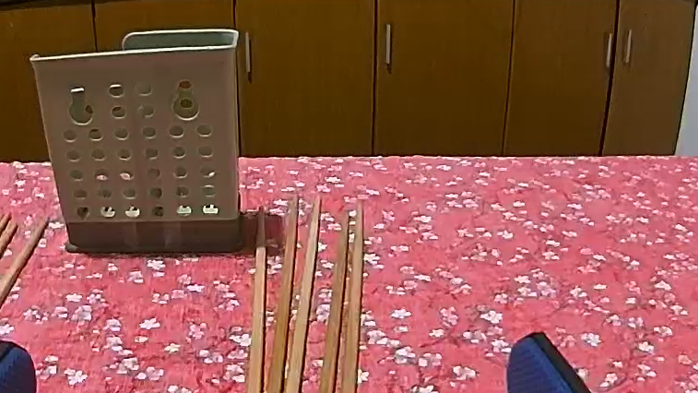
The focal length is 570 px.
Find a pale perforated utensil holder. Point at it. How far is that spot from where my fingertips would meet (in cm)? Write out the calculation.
Where the fingertips would meet: pixel (277, 336), depth ≈ 12.9 cm
Pale perforated utensil holder: pixel (143, 119), depth ≈ 34.9 cm
Ahead = object depth − fingertip depth = 34.9 − 12.9 = 22.0 cm
Right of the fingertips ≈ -8.2 cm
Down from the fingertips ≈ -7.4 cm
Total distance = √(ahead² + right² + down²) = √(22.0² + (-8.2)² + (-7.4)²) = 24.6 cm
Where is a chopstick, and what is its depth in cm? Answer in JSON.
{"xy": [261, 252], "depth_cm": 37.4}
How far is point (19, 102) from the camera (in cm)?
147.7
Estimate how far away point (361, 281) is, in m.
0.35
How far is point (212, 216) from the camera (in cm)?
38.1
